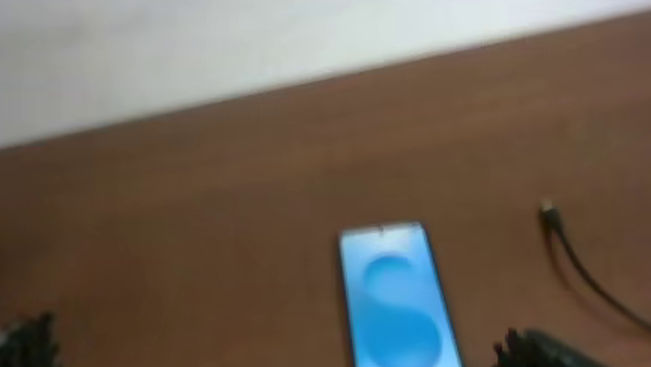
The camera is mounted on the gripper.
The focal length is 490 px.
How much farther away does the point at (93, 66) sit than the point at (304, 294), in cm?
12.6

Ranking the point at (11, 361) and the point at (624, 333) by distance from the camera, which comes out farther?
point at (624, 333)

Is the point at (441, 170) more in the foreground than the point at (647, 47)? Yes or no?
yes

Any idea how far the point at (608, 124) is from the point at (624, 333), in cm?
22.3

